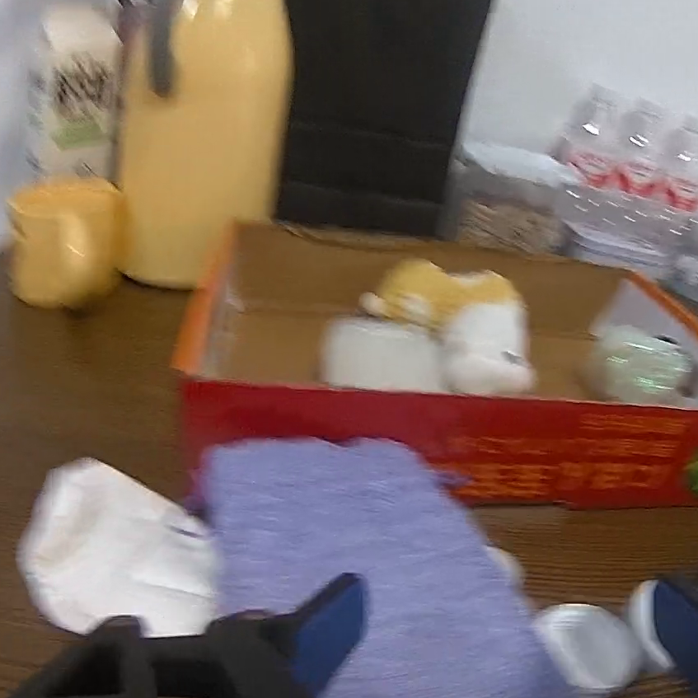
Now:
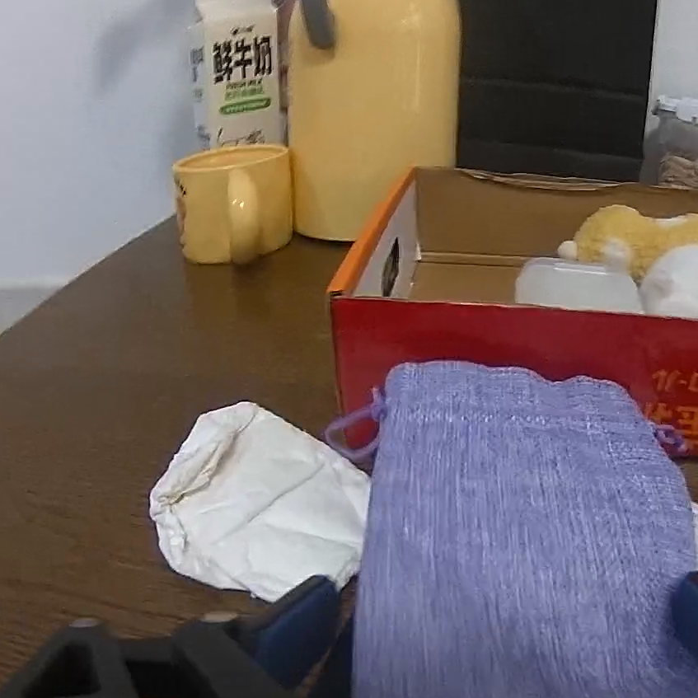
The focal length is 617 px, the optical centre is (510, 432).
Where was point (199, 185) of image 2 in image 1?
[37, 230]
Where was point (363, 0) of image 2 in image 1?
[207, 45]
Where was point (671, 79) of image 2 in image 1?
[478, 124]
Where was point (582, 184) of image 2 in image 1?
[389, 239]
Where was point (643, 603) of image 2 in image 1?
[453, 636]
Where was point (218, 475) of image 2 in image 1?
[82, 534]
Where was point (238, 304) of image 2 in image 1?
[71, 352]
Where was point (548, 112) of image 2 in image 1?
[361, 158]
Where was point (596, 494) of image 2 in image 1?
[409, 550]
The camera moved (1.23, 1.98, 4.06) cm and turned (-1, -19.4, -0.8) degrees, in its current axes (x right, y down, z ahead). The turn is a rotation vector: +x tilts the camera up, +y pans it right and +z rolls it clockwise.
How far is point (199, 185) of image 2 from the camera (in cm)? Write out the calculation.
Match in image 1: (37, 230)
Lens distortion: too large to triangulate
Estimated depth ≈ 37.9 cm
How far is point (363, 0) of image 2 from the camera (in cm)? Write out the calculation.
Match in image 1: (207, 45)
Lens distortion: too large to triangulate
Estimated depth ≈ 34.8 cm
